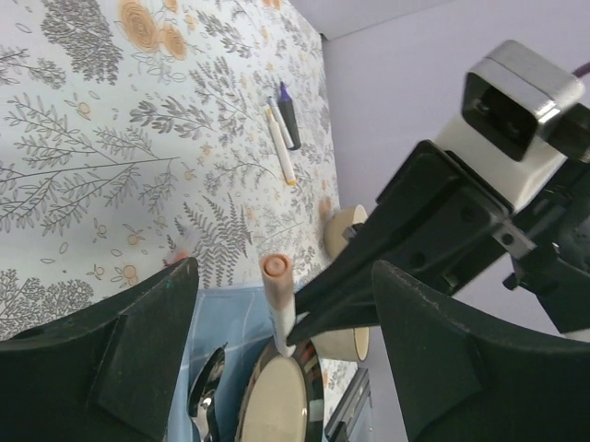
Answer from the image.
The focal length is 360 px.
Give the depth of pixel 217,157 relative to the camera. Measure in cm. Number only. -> 37.7
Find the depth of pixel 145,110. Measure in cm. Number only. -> 29.2
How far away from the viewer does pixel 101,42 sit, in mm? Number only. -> 259
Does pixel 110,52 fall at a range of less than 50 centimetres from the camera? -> Yes
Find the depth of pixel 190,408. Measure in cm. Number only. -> 29.1
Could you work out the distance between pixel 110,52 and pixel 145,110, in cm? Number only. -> 4.7
